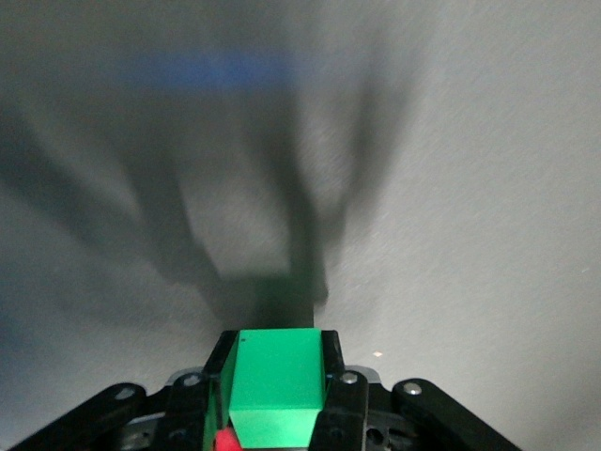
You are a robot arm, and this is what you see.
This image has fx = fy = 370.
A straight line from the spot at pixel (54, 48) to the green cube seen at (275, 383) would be 5 in long.
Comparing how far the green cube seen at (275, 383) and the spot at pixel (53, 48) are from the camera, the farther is the green cube seen at (275, 383).
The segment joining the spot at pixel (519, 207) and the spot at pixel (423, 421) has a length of 3 in.
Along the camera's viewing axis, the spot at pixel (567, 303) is 7 in out.
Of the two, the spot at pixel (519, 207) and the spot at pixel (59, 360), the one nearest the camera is the spot at pixel (519, 207).
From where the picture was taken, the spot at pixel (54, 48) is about 4 in away.
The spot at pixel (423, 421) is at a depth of 4 in.
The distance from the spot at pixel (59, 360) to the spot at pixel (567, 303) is 10 in.
